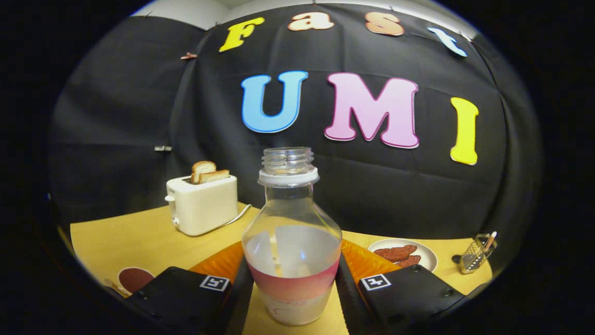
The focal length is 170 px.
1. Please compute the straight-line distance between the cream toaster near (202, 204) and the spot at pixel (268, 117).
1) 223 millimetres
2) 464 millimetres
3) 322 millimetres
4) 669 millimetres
2)
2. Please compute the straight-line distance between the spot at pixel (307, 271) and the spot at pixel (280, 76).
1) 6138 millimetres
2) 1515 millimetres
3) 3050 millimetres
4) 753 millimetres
4)
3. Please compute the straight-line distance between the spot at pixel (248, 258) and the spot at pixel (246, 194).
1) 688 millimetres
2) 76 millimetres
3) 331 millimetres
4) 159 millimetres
1)
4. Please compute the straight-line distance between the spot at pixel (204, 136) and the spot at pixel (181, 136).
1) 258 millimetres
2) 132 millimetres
1)
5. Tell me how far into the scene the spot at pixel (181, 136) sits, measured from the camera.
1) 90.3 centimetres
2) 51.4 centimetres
1)
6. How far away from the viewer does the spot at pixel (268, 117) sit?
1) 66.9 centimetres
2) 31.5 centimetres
1)
